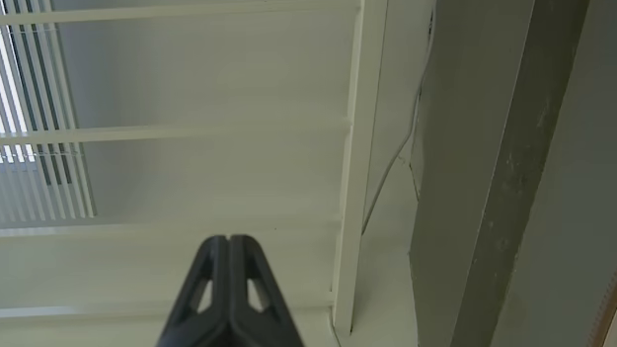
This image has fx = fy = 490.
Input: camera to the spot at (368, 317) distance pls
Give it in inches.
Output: 42.5 inches
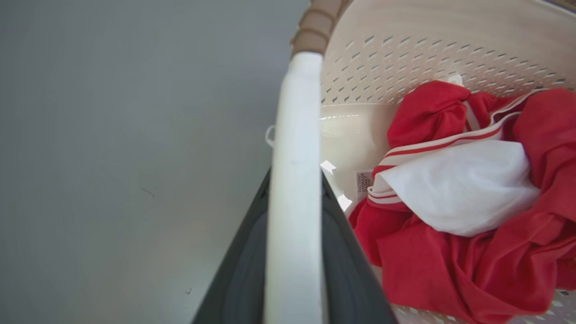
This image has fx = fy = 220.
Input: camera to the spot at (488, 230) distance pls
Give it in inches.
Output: 5.5 inches
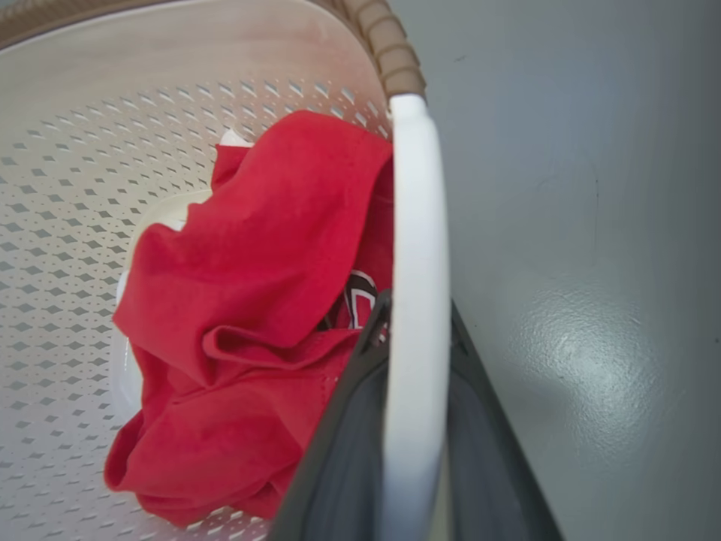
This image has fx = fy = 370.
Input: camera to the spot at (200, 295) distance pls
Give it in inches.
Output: 6.3 inches
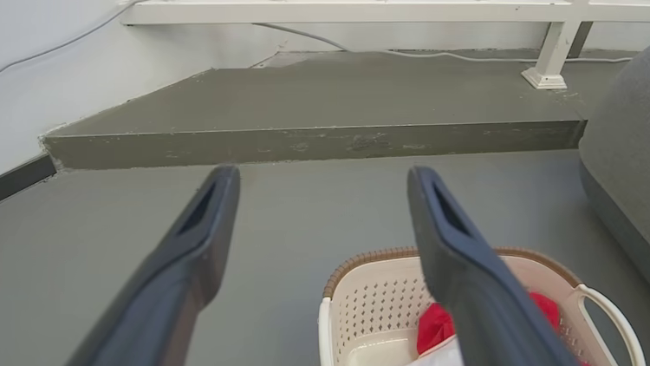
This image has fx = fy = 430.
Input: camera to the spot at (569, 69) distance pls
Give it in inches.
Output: 39.3 inches
